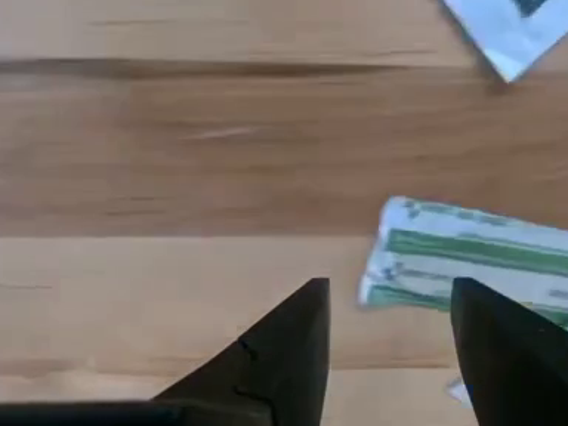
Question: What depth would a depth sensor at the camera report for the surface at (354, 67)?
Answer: Approximately 3.9 inches

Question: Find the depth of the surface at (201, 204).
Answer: Approximately 4.8 inches

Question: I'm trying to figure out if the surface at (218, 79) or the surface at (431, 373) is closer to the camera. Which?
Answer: The surface at (218, 79)

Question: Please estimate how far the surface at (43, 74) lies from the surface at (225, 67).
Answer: Approximately 1.5 inches

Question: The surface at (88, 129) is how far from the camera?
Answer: Approximately 4.4 inches

